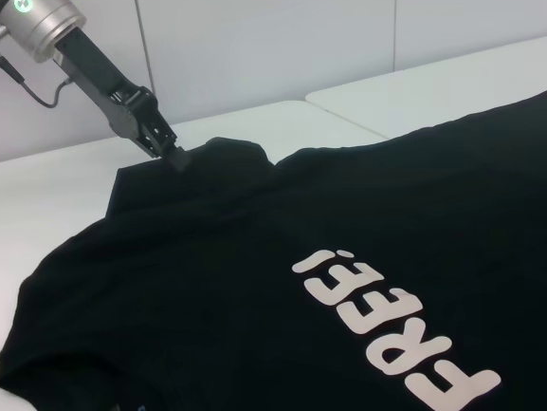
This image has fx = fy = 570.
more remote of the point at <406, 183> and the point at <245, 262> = the point at <406, 183>
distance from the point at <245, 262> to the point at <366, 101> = 425 millimetres
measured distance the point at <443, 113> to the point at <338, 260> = 368 millimetres
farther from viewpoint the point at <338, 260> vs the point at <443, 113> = the point at <443, 113>
